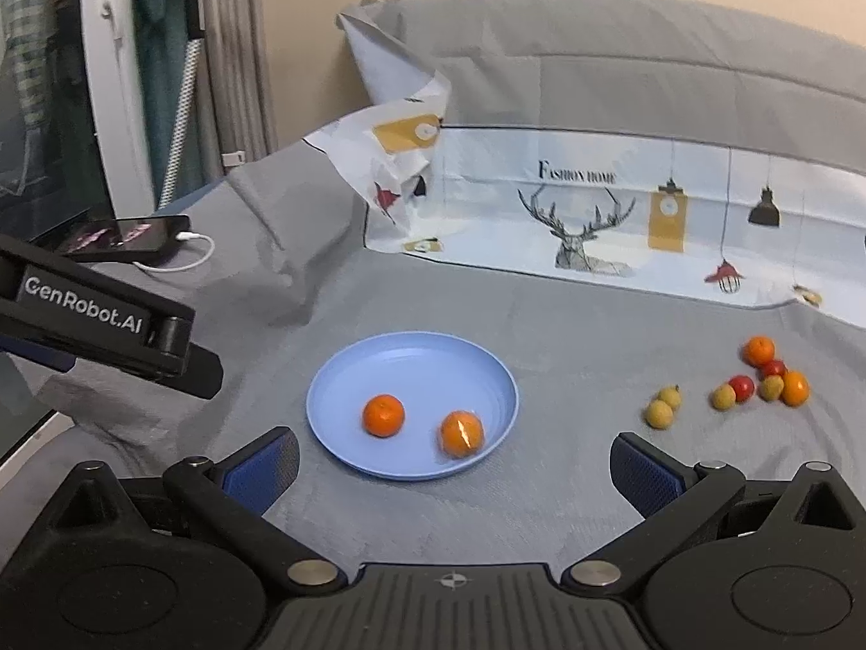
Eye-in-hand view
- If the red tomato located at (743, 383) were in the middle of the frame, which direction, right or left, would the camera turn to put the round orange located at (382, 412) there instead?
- left
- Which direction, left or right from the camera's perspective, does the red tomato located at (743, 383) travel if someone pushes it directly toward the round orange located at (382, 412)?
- left
